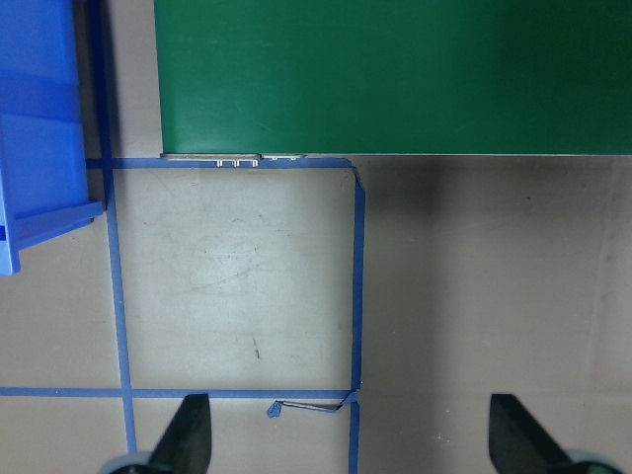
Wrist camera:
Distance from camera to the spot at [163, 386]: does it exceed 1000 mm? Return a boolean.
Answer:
false
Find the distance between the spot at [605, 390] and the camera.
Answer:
479 mm
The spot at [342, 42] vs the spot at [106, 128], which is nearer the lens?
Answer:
the spot at [342, 42]
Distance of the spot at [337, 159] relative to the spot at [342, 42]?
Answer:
113 mm
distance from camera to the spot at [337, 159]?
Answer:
434 mm
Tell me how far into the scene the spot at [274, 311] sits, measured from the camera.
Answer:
464 mm
